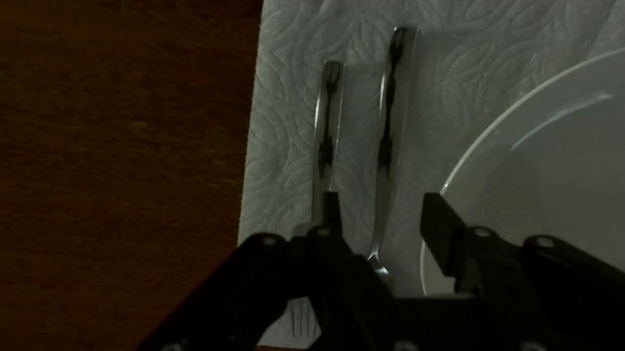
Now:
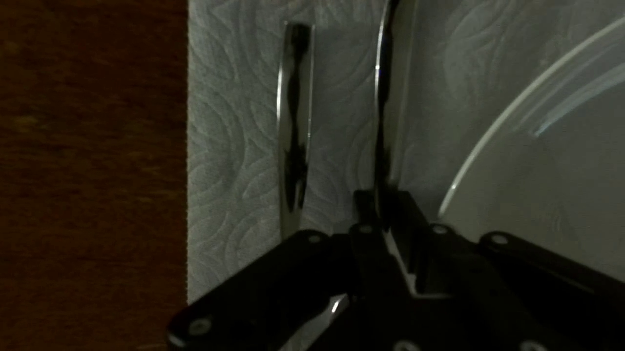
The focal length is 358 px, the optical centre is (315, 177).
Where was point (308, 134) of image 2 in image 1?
[337, 141]
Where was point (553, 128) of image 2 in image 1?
[527, 143]
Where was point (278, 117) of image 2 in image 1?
[315, 127]
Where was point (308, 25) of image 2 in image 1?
[341, 63]
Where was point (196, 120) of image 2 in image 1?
[255, 127]
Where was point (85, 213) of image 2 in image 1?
[170, 193]
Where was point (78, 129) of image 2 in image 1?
[173, 131]
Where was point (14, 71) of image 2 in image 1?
[137, 91]
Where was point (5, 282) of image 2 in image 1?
[107, 242]
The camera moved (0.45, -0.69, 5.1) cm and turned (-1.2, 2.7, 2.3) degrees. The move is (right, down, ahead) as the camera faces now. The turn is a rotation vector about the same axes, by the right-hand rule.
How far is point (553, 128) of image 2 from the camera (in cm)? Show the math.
In image 1: (527, 143)
Lens distortion: small
Corrected for the turn = (527, 143) rotated by (1.2, -2.7, -2.3) degrees = (504, 128)
Shift in x = 504 - 553 = -49 px
Pixels from centre = 504 - 315 = 189 px
Depth = (focal length * move right - pixels from centre * move ahead) / shift = (358 * 0.45 - 189 * 5.1) / (-49) = (161.1 - 963.9) / (-49) = -802.8 / (-49) = 16.4 cm
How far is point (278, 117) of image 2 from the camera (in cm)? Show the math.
In image 1: (315, 127)
Lens distortion: small
Corrected for the turn = (315, 127) rotated by (1.2, -2.7, -2.3) degrees = (296, 120)
Shift in x = 296 - 278 = 18 px
Pixels from centre = 296 - 315 = -19 px
Depth = (focal length * move right - pixels from centre * move ahead) / shift = (358 * 0.45 - (-19) * 5.1) / 18 = (161.1 - (-96.9)) / 18 = 258 / 18 = 14.3 cm
